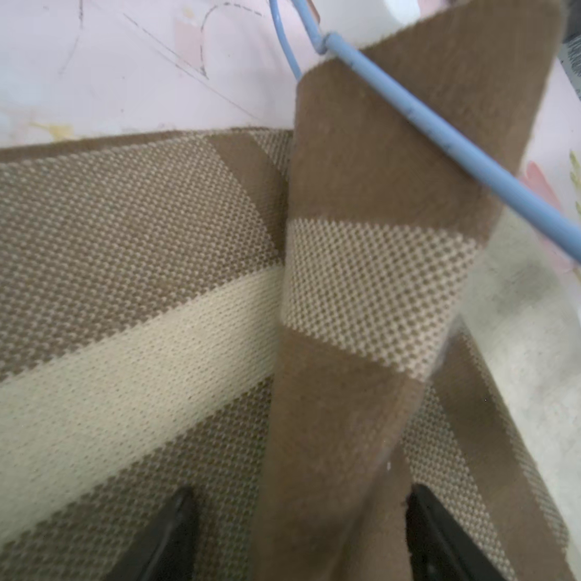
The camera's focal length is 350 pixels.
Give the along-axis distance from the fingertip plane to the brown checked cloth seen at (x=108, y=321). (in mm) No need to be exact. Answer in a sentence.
That'd be 22 mm.
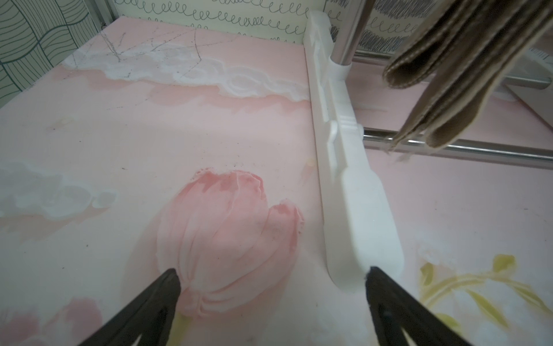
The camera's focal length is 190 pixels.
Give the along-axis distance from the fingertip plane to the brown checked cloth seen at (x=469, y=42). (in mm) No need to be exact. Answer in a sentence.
That'd be 51 mm.
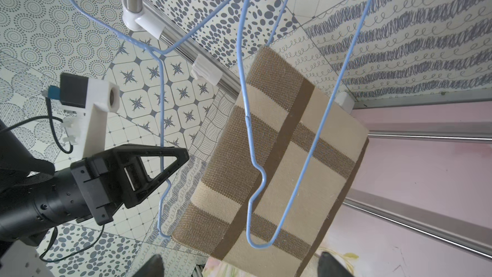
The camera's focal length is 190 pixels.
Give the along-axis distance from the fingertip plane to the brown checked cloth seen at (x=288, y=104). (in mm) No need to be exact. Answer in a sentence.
That'd be 220 mm.
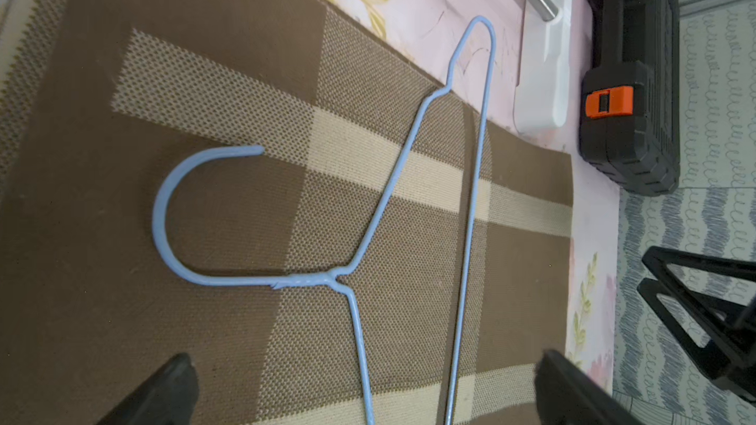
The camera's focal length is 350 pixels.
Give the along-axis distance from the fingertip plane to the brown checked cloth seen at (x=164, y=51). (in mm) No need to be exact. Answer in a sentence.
That'd be 88 mm.
